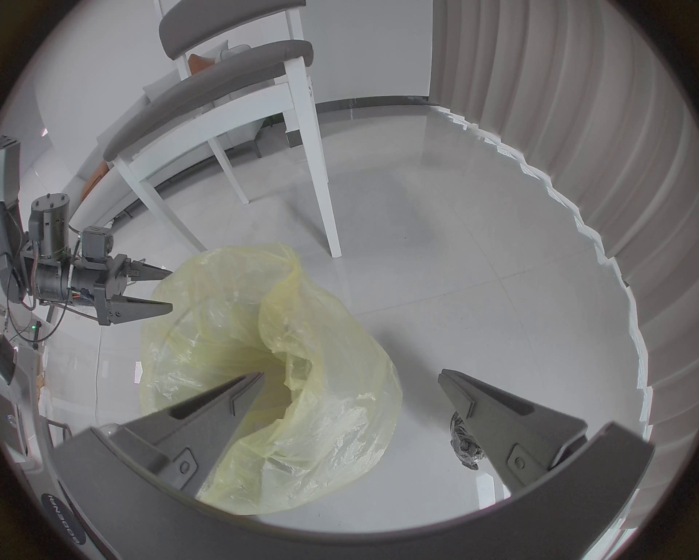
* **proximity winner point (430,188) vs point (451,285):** point (451,285)
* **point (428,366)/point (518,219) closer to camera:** point (428,366)
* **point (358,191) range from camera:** 550 millimeters
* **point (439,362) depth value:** 309 millimeters
